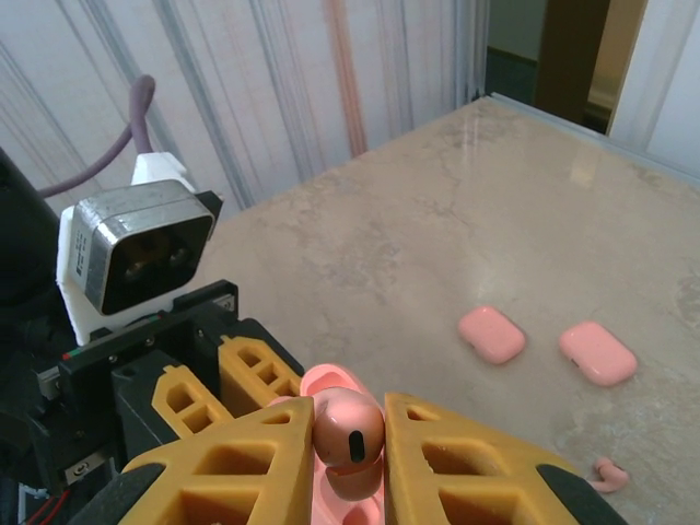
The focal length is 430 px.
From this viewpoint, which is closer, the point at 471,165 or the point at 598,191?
the point at 598,191

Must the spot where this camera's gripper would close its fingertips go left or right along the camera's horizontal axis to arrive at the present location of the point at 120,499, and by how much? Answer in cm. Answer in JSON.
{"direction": "left", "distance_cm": 3.0}

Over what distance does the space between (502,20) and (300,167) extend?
243.4cm

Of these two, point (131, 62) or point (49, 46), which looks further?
point (131, 62)

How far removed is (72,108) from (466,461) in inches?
24.50

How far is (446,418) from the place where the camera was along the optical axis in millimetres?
79

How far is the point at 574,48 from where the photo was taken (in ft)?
4.69

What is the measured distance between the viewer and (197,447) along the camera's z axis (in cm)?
6.9

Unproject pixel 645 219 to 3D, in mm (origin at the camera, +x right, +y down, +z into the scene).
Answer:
(352, -48, 504)

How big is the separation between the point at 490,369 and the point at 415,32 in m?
0.57

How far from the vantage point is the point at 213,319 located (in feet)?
0.65

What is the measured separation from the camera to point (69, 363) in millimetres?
159

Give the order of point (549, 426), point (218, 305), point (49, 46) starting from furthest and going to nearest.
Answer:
point (49, 46), point (549, 426), point (218, 305)

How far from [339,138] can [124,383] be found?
648 mm

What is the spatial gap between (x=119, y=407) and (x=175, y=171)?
0.314 feet

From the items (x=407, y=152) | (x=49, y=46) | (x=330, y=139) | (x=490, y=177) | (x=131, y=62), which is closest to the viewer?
(x=49, y=46)

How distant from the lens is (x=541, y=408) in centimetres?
37.1

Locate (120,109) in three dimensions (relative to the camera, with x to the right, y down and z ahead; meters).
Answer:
(-0.295, -0.195, 0.557)

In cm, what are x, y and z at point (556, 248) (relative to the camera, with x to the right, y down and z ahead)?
(24.1, -1.3, 49.5)

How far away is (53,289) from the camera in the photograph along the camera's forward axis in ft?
0.69

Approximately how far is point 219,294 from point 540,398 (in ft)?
0.98

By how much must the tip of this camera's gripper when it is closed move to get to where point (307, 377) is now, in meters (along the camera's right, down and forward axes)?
(-0.016, 0.011, 0.068)

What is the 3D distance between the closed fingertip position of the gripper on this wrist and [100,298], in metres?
0.10

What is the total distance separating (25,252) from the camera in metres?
0.20

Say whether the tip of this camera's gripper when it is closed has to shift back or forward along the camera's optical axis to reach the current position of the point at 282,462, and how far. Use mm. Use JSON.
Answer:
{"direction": "back", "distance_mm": 29}

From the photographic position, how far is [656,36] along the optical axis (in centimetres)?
58.3

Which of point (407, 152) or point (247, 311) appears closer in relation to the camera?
point (247, 311)
